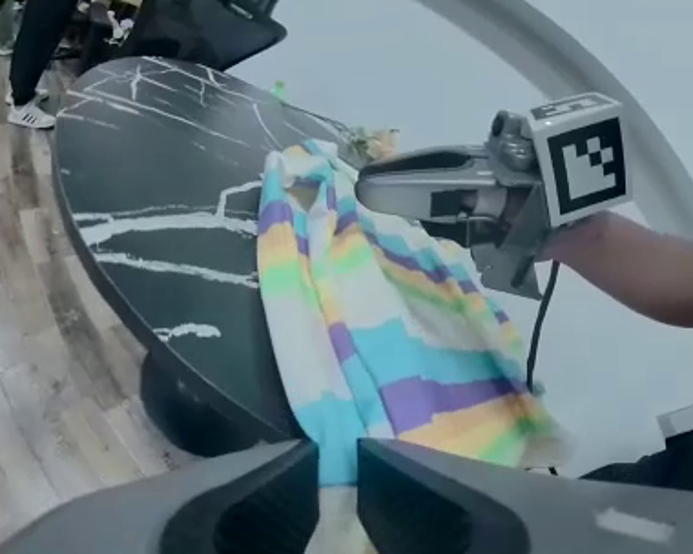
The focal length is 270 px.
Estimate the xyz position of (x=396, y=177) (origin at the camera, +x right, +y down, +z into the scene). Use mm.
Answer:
(37, -73, 197)

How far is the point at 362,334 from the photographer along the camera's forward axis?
5.97 inches

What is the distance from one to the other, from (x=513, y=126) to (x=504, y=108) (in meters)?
0.94

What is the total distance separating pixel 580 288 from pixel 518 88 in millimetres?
753

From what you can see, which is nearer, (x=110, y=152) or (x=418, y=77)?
(x=110, y=152)

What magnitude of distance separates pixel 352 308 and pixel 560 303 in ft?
3.55

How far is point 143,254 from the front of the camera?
0.11 m

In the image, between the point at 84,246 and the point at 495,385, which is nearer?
the point at 84,246

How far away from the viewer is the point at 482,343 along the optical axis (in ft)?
1.06

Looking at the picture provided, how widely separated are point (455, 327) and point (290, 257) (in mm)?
227

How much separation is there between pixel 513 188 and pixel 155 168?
0.762 feet

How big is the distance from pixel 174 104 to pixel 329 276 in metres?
0.25

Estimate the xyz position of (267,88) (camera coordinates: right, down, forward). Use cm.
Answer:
(-37.7, -94.3, 121.0)

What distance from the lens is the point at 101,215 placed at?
0.10 meters

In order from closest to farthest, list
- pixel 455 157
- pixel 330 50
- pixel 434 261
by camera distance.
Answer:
1. pixel 455 157
2. pixel 434 261
3. pixel 330 50

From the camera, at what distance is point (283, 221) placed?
173 millimetres

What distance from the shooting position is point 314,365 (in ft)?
0.41

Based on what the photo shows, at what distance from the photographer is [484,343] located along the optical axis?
0.33 meters

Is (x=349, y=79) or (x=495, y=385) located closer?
(x=495, y=385)

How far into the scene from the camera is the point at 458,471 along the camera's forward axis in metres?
0.07

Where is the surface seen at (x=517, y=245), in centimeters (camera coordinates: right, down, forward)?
(12.1, -2.4, 18.1)

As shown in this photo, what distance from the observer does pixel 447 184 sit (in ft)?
0.59

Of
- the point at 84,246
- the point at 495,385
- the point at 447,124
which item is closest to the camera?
the point at 84,246
